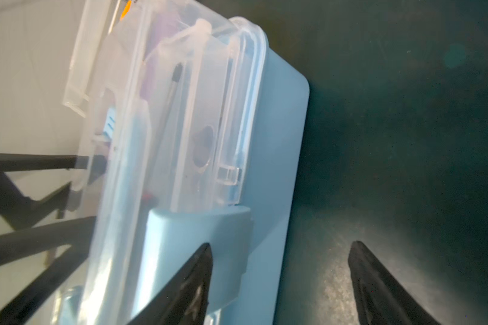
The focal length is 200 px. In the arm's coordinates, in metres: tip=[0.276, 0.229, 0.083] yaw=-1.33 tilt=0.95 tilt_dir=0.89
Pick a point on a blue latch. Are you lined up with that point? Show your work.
Blue latch: at (198, 232)
Where the gripper would land if lowered straight down: (338, 236)
Error right in the image ≈ -0.027 m
Error up in the image ≈ 0.011 m
Image right, in the arm's axes = (cos(yaw), sin(yaw)) = (cos(-1.33), sin(-1.33)) = (0.238, -0.971)
Image up, in the arm's axes = (-sin(yaw), cos(yaw)) = (0.971, 0.238)
Move = error right × image right + error up × image up = -0.027 × (0.238, -0.971) + 0.011 × (0.971, 0.238) = (0.004, 0.029) m
Goal = tip + move = (0.276, 0.229) + (0.004, 0.029) = (0.280, 0.258) m
Length of the move = √(0.004² + 0.029²) = 0.029 m
Lined up (within 0.02 m)? 0.029 ≥ 0.02, so no
